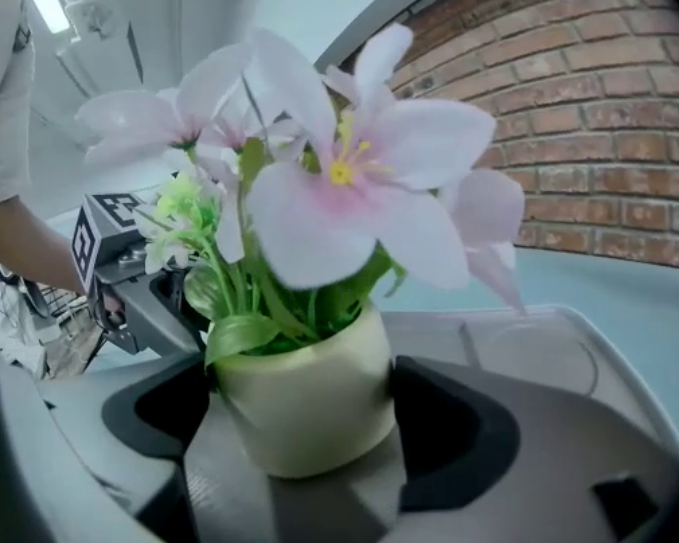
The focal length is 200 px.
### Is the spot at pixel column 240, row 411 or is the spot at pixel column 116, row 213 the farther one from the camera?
The spot at pixel column 116, row 213

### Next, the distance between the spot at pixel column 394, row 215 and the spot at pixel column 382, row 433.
3.5 inches

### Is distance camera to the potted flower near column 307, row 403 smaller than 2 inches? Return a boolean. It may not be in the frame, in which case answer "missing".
False

